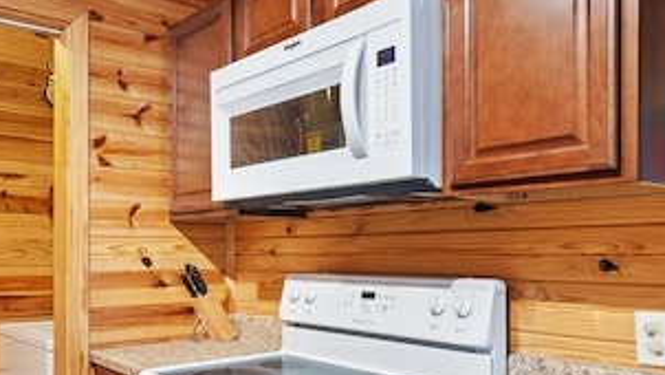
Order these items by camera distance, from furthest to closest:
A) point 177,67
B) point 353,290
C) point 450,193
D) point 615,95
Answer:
point 177,67
point 353,290
point 450,193
point 615,95

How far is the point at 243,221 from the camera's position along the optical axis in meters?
2.39

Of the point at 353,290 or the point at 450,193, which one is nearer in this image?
the point at 450,193

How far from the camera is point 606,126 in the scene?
3.97 feet

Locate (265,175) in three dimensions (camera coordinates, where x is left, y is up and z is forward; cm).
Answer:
(19, 3, 173)

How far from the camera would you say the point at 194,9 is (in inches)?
94.7

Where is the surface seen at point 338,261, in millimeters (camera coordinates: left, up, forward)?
(-7, -244, 2056)

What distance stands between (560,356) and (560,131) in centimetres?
56

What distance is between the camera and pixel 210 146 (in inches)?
79.9

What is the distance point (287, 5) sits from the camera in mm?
1830

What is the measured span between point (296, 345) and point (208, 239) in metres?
0.61

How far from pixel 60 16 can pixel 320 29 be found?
0.95m

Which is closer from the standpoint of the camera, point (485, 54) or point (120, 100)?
point (485, 54)

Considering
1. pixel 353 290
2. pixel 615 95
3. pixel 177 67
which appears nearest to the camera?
pixel 615 95

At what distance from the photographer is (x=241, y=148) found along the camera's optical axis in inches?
72.3

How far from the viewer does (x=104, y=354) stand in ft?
6.29

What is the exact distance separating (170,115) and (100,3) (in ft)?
1.44

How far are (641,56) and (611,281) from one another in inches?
19.9

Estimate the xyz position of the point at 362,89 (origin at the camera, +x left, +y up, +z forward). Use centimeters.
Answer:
(-5, 21, 148)

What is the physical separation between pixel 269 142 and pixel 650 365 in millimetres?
1023

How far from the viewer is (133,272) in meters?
2.10

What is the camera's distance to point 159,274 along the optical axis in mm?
2182

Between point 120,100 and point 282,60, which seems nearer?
point 282,60
